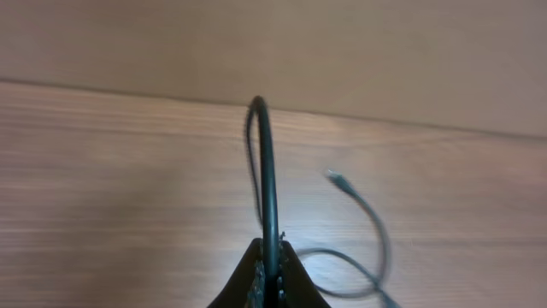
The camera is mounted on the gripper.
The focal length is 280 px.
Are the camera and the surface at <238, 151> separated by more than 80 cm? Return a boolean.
False
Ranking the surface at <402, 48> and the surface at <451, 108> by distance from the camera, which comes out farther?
The surface at <451, 108>.
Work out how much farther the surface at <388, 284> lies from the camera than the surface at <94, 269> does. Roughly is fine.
5 cm.
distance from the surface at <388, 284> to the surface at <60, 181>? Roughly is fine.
37 cm.
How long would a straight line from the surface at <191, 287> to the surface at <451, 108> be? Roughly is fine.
39 cm.
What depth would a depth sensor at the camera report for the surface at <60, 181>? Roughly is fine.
28 cm.
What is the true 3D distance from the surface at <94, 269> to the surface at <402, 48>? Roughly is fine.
37 cm.
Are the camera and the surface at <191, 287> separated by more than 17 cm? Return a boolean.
True
